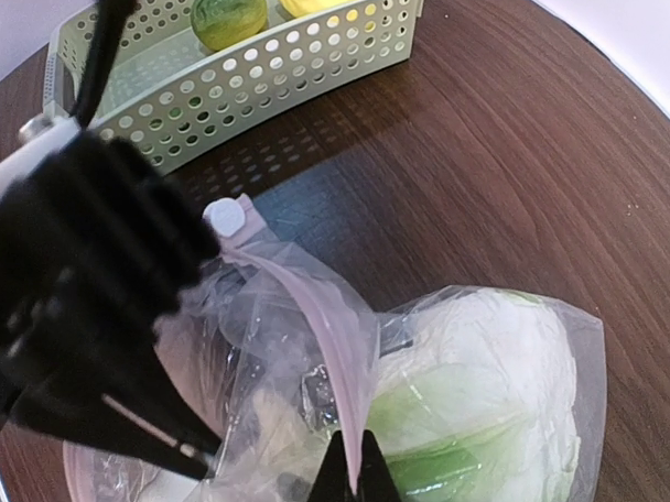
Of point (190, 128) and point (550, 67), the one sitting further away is point (550, 67).
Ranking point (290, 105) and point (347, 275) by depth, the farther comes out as point (290, 105).
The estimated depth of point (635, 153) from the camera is 242 mm.
